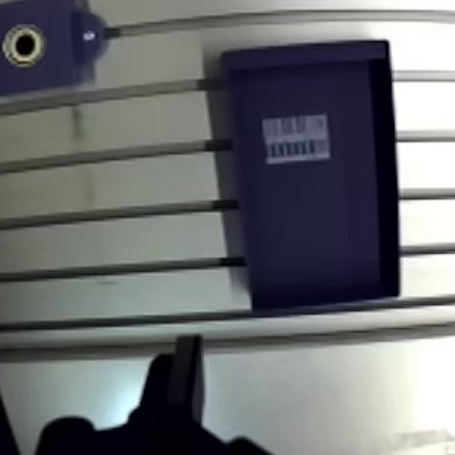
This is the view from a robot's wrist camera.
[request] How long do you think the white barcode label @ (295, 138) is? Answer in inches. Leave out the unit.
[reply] 2.0
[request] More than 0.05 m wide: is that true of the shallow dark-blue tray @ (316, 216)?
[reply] yes
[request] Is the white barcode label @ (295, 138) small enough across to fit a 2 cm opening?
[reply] no
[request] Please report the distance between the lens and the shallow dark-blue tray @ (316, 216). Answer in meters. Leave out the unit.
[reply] 0.471
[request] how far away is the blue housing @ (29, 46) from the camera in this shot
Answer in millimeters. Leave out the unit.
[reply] 403
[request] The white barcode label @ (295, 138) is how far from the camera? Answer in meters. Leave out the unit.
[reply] 0.447
